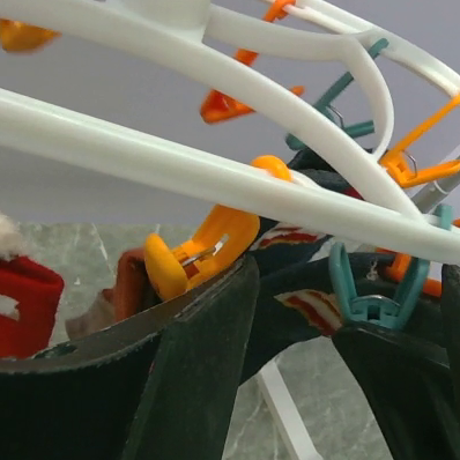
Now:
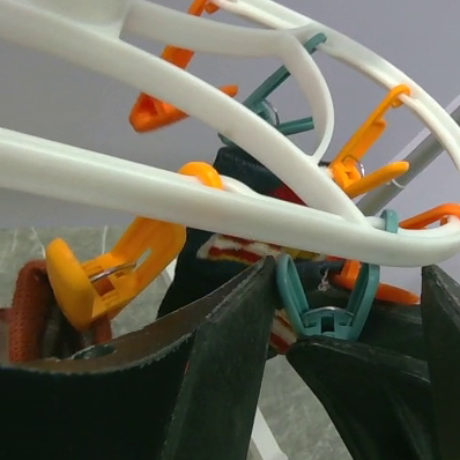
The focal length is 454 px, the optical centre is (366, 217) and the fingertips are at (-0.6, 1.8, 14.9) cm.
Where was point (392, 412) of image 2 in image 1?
[430, 404]
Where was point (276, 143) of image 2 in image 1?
[339, 141]
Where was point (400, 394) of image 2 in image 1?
[439, 387]
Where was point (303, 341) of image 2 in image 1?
[349, 326]
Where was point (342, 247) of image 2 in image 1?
[399, 242]
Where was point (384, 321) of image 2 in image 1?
[427, 315]
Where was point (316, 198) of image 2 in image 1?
[374, 193]
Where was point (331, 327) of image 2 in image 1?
[376, 316]
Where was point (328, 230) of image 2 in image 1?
[386, 225]
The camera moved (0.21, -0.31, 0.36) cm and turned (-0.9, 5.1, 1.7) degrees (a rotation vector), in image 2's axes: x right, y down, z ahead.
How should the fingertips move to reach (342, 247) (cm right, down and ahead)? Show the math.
Same point in image 1: (399, 242)
Lens distortion: too large to triangulate
Depth ≈ 13.5 cm
Right of the camera = (x − centre x) × depth ÷ focal length = (342 − 366) × 13.5 ÷ 454 = -0.7 cm
Down from the camera = (y − centre y) × depth ÷ focal length = (247 − 217) × 13.5 ÷ 454 = 0.9 cm
Offset = (right, down, depth) − fingertips = (-0.7, 0.9, 13.5) − (-0.6, 1.8, 14.9) = (-0.1, -0.9, -1.4) cm
Between the fingers? maybe
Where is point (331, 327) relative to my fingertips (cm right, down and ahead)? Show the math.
Same point in image 1: (376, 316)
Lens distortion: too large to triangulate
Depth ≈ 16.2 cm
Right of the camera = (x − centre x) × depth ÷ focal length = (331 − 366) × 16.2 ÷ 454 = -1.2 cm
Down from the camera = (y − centre y) × depth ÷ focal length = (327 − 217) × 16.2 ÷ 454 = 3.9 cm
Offset = (right, down, depth) − fingertips = (-1.2, 3.9, 16.2) − (-0.6, 1.8, 14.9) = (-0.6, 2.1, 1.3) cm
Between the fingers? no
